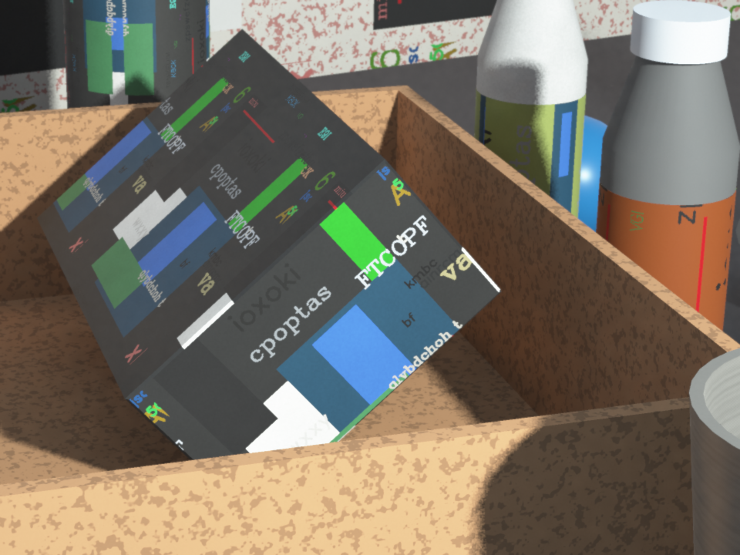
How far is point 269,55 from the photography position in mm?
630

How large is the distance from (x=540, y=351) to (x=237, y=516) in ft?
0.677

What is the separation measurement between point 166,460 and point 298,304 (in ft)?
0.283

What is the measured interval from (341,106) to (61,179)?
0.111 m

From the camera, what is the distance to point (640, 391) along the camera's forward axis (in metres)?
0.546

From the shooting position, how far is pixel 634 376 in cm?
54.9

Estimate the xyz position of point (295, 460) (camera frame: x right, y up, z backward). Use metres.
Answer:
(-0.017, -0.042, -0.430)

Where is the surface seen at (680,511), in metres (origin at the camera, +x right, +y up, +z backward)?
(0.078, -0.059, -0.471)

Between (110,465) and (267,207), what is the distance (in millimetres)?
99

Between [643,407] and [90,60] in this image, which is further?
[90,60]

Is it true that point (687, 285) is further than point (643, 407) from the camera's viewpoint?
Yes

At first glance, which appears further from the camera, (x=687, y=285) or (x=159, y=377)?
(x=687, y=285)

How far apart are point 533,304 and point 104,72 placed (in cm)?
23.1

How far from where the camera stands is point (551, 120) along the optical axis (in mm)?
703

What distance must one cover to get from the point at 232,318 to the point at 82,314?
7.27 inches

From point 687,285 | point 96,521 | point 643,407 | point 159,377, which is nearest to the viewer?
point 96,521

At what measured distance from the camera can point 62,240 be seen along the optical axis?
0.634m

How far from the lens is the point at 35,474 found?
0.576 m

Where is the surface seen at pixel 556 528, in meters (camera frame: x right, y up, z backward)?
(0.046, -0.062, -0.460)

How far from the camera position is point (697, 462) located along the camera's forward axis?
39.1 cm

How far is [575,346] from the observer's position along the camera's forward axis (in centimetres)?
58.8

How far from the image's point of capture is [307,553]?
0.440 metres

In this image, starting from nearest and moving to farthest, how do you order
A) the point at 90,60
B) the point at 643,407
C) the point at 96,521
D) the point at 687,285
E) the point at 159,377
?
1. the point at 96,521
2. the point at 643,407
3. the point at 159,377
4. the point at 687,285
5. the point at 90,60
